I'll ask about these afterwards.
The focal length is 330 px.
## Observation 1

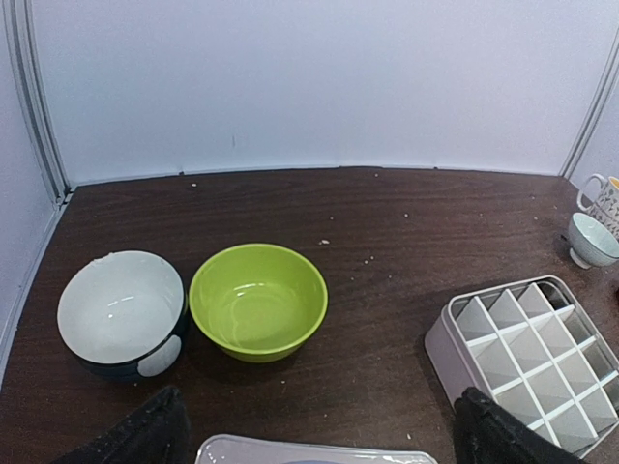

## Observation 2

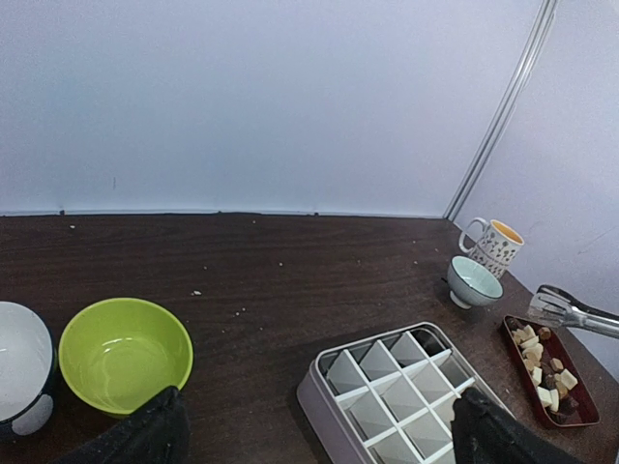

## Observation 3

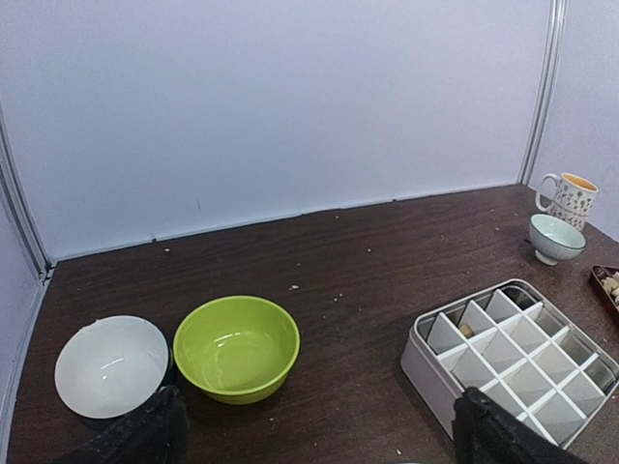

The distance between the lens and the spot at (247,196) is 0.55 metres.
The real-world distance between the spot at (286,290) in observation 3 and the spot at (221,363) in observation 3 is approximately 0.14 metres.
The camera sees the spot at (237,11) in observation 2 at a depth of 0.37 metres.
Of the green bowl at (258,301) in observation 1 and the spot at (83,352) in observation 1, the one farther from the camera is the green bowl at (258,301) in observation 1.
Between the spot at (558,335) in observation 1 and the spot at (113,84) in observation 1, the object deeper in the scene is the spot at (113,84) in observation 1.
